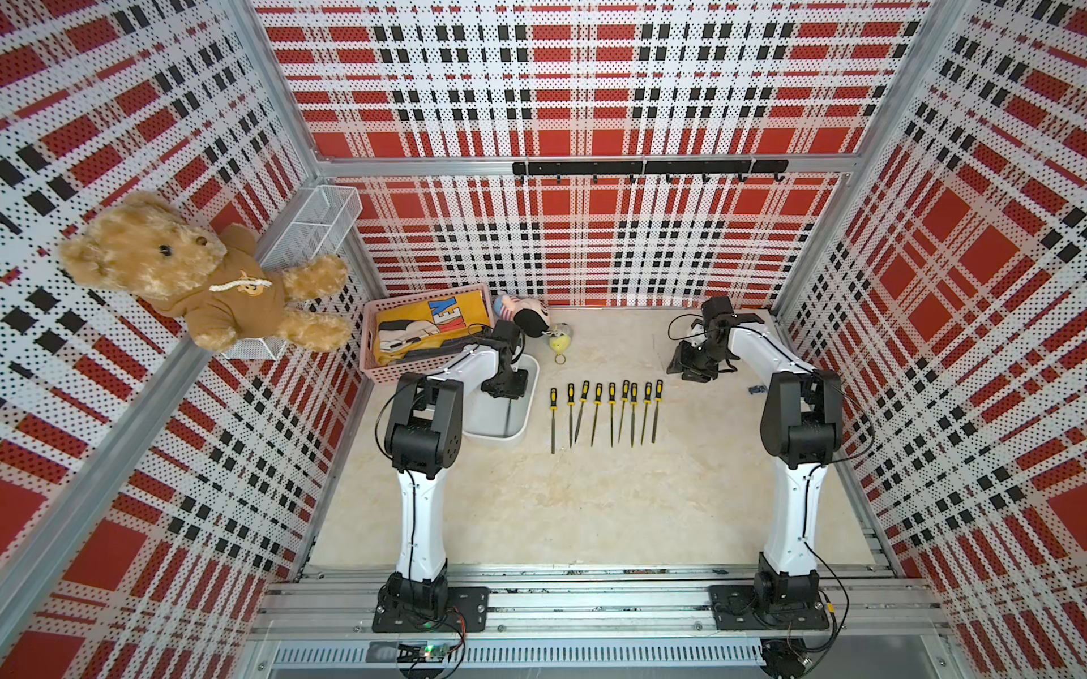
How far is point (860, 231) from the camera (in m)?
0.949
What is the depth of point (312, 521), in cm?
90.4
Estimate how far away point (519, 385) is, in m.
0.956
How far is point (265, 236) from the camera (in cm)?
77.4
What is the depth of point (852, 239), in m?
0.976
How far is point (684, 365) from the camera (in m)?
0.926
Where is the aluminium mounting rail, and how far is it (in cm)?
(544, 621), 74.3 cm
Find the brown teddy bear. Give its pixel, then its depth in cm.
(138, 244), 48.9 cm
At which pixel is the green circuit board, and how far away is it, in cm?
(404, 652), 73.2 cm
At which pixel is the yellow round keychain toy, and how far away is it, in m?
(560, 344), 1.107 m
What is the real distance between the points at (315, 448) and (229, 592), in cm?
30.4
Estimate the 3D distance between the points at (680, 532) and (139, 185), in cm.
104.1
